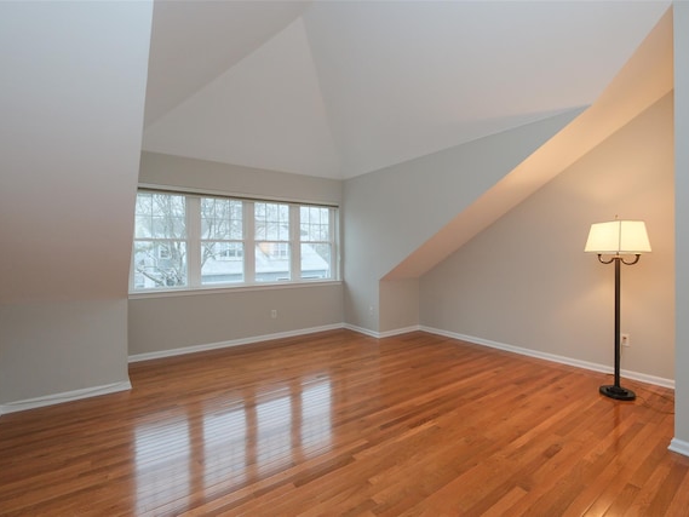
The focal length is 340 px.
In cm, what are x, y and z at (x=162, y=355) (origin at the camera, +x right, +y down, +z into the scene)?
(-212, 114, 413)

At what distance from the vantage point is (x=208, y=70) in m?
3.37

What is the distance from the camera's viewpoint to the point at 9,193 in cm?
210

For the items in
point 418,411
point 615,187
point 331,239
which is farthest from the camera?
point 331,239

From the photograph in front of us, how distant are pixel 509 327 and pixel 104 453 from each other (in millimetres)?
4056

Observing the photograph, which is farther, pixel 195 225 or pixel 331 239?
pixel 331 239

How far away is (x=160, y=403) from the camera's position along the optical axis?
2909 mm

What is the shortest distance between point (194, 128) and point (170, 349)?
258cm

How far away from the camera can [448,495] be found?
1.71m

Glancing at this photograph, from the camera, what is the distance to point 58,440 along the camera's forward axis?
7.88 ft

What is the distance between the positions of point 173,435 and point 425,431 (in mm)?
1721

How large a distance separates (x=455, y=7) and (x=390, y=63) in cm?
83

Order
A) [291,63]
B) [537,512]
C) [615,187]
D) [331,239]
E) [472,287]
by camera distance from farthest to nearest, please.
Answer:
1. [331,239]
2. [472,287]
3. [291,63]
4. [615,187]
5. [537,512]

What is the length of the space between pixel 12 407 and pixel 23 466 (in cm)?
110

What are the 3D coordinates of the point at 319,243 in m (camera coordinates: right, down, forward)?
(-0.39, -0.23, 5.45)

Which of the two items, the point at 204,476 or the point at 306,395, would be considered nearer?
the point at 204,476

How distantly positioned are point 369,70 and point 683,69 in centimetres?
247

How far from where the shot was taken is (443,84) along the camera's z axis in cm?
315

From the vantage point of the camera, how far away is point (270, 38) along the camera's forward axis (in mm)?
3434

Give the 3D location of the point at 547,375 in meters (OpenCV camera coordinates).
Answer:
(2.02, 1.16, 3.29)

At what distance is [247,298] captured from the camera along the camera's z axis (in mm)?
4696

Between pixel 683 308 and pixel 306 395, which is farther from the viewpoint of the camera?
pixel 306 395

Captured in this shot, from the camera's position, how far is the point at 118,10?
162cm
